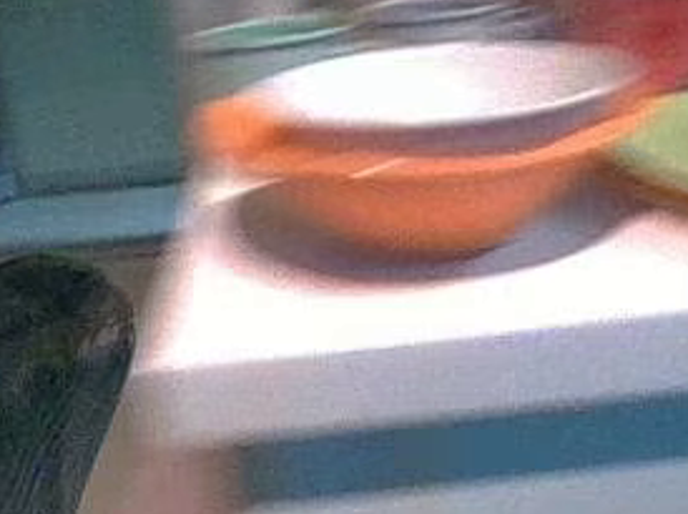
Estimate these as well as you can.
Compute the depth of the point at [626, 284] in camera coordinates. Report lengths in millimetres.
393 mm
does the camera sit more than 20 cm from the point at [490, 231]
Yes
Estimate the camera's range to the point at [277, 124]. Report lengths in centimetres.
38.8 cm
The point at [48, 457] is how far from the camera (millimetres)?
81 mm
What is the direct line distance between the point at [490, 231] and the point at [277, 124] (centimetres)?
9.2 cm
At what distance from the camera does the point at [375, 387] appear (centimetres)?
35.7 cm
